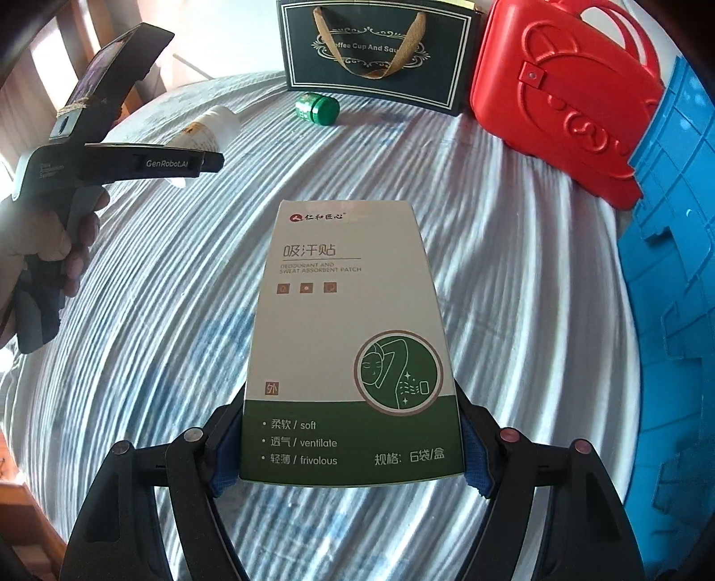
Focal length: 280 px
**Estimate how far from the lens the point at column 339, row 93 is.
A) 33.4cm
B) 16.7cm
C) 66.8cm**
A

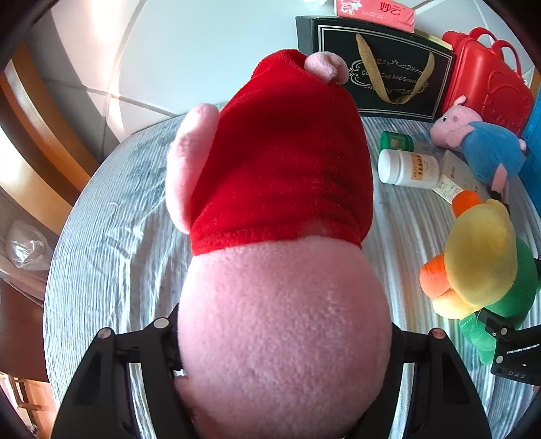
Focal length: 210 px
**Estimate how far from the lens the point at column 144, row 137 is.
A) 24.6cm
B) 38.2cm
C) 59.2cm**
B

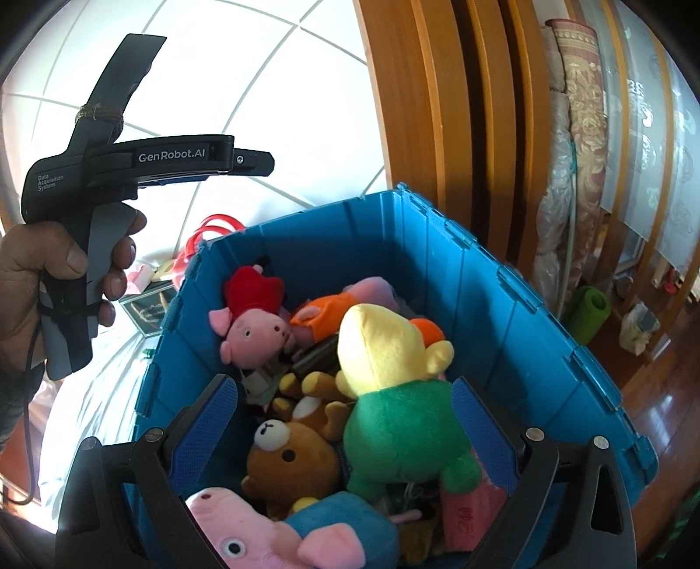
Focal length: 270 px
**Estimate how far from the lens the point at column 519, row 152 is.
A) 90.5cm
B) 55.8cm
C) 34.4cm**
B

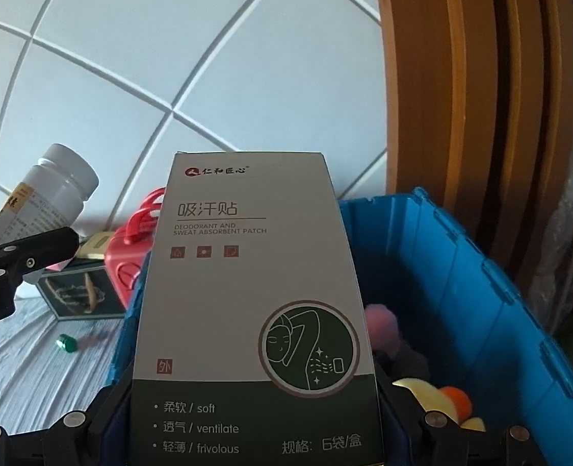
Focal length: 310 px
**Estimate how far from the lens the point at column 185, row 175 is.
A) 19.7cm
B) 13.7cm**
B

